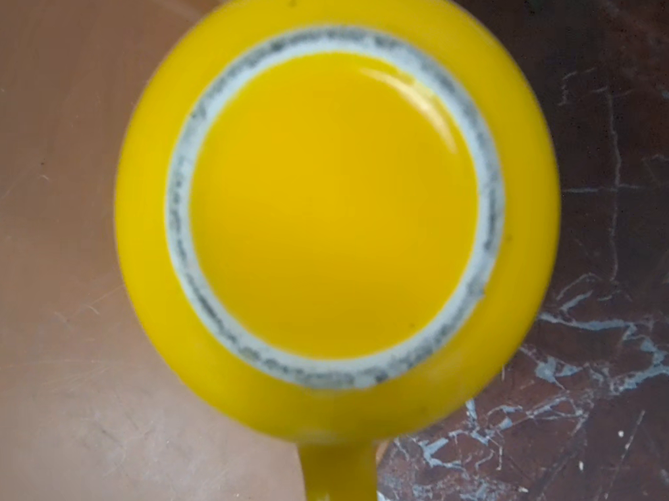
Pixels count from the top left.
Give me the width of the yellow mug located at x=334, y=201, please. 0.073 m
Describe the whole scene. A glossy yellow mug fills most of the view, with its underside facing the camera and its handle at the bottom edge. The base has a pale ring with dark scuff marks. Behind it, the left side is a plain brown surface and the right side is a dark reddish-brown one with white, marble-like veins.
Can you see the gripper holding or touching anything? No, no gripper is in view.
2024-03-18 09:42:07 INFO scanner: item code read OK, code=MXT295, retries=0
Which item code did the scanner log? MXT295
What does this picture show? It shows the underside of a yellow mug in front of a brown surface and a dark, white-veined one.
